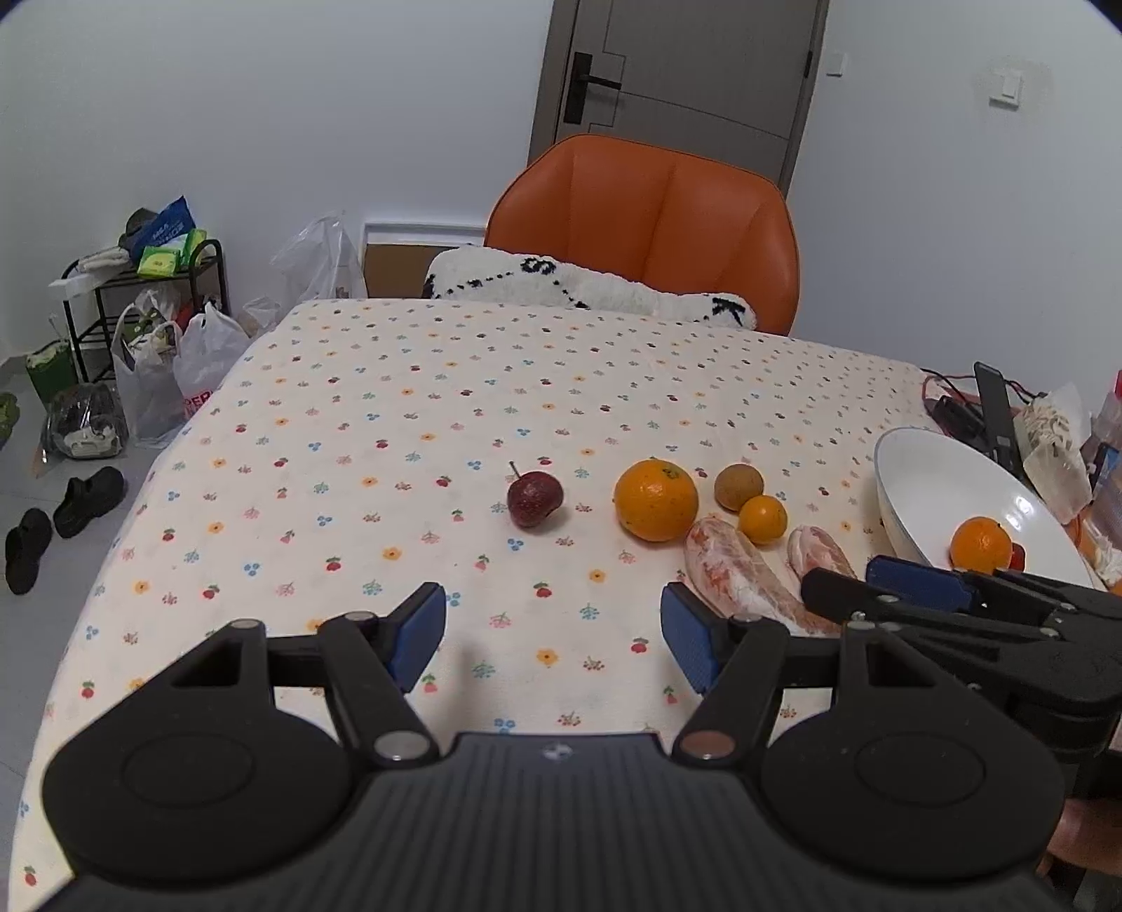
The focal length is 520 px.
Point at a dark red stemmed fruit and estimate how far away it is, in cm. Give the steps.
Position in the image: (535, 495)
Endpoints: (532, 526), (538, 471)
Apparent size = sqrt((538 - 532)**2 + (526 - 471)**2) = 55 px
True size ~ 2.5 cm
Distance from the camera = focal length * true size / apparent size = 520 * 2.5 / 55 = 23.6 cm
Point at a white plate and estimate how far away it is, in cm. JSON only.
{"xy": [933, 483], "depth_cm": 30.7}
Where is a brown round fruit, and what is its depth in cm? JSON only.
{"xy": [738, 483], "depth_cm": 26.3}
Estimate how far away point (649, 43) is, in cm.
117.3
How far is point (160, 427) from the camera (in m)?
1.231
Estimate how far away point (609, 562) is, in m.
0.232
